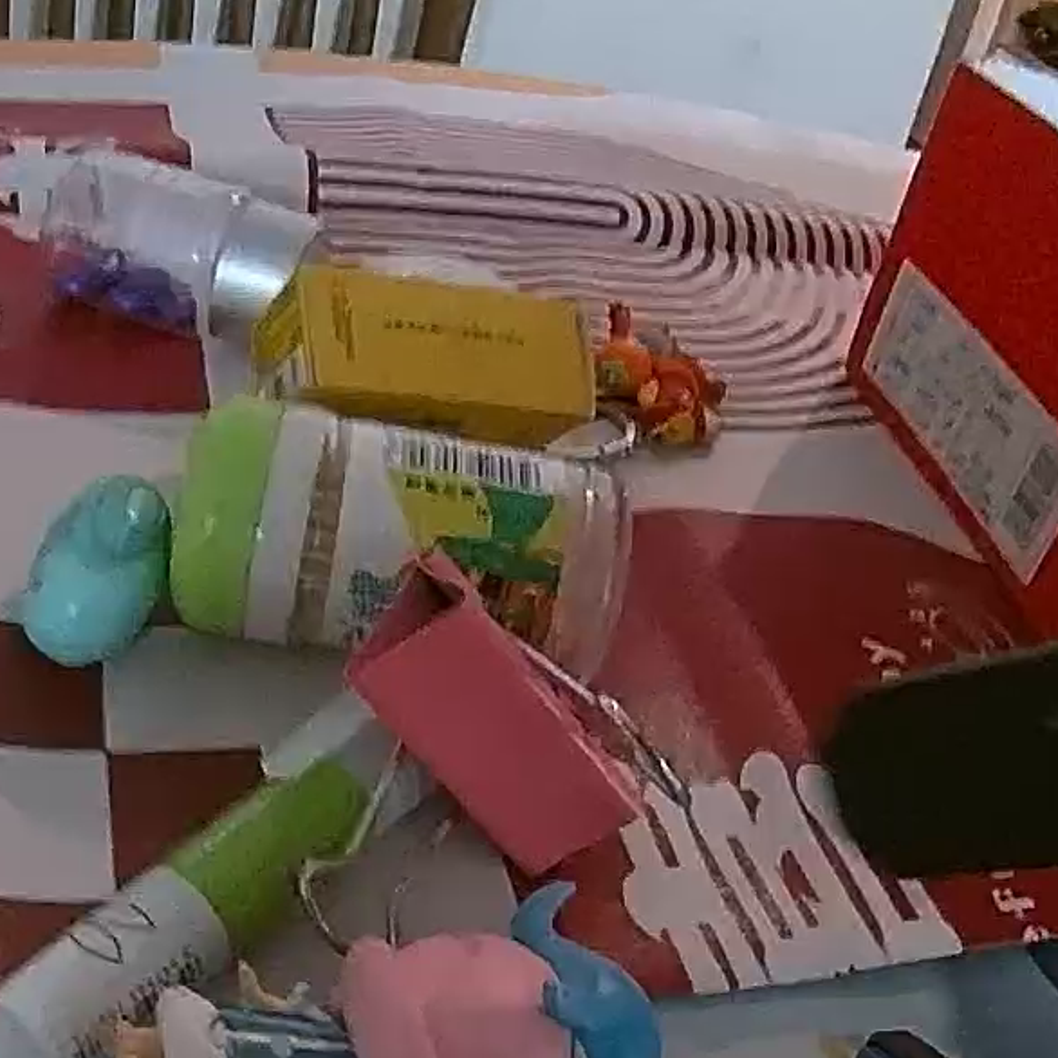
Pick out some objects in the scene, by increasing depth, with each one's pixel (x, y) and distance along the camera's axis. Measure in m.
pink binder clip: [544, 762]; 0.222 m
clear plastic bottle: [296, 524]; 0.235 m
yellow box: [482, 363]; 0.289 m
clear plastic bottle: [181, 248]; 0.318 m
orange toy figurine: [667, 394]; 0.339 m

